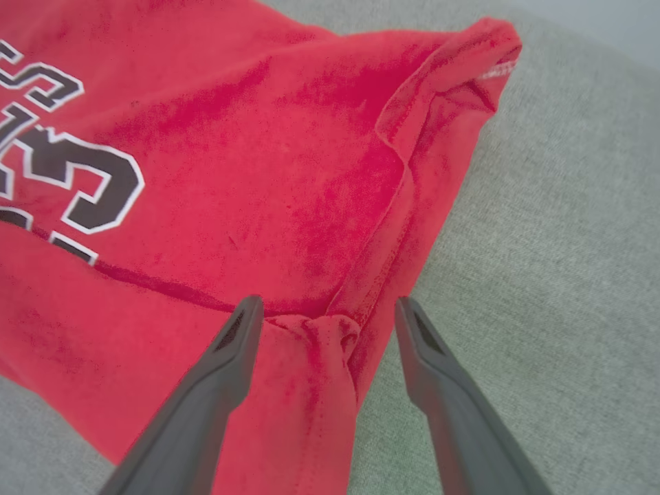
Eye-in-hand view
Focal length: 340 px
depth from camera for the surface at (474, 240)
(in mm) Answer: 156 mm
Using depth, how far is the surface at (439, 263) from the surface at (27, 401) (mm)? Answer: 201 mm
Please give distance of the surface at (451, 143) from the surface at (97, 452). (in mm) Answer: 210 mm
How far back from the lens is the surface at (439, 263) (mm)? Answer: 154 mm
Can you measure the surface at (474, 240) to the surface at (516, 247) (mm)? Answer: 19 mm
